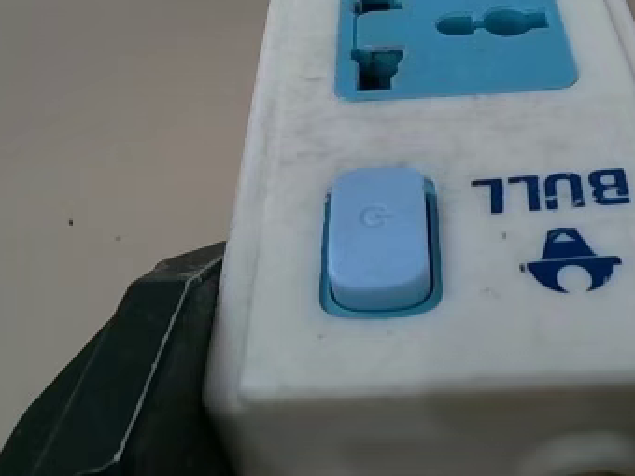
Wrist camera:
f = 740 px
Question: If something is placed just left of the switch in the picture, is it on the side of the switch that faces the power strip?
Answer: no

Question: Does the power strip come before or after the image centre in a left-to-right scan?
Answer: after

Question: Which one would leave more free room on a small plate if set down on it, the power strip or the switch?
Answer: the switch

Question: If a robot planned a grasp for the switch assuming it was the size of the power strip, would it overestimate or underestimate the object's width?
Answer: overestimate

